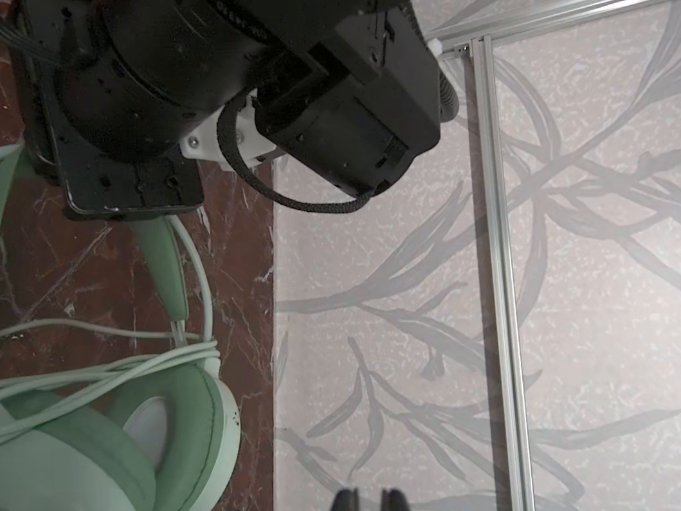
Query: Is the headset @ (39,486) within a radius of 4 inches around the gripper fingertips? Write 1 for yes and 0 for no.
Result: 0
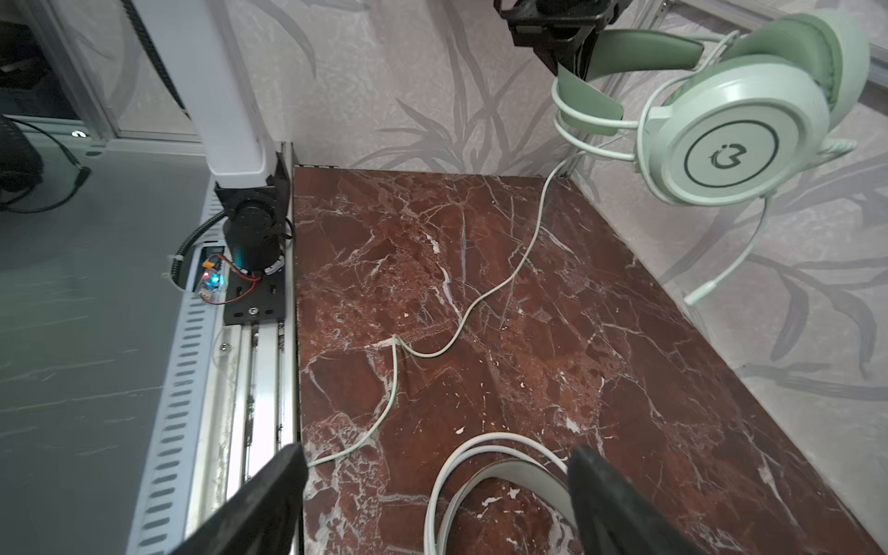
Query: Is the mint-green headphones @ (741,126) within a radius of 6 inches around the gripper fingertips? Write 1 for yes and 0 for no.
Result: 0
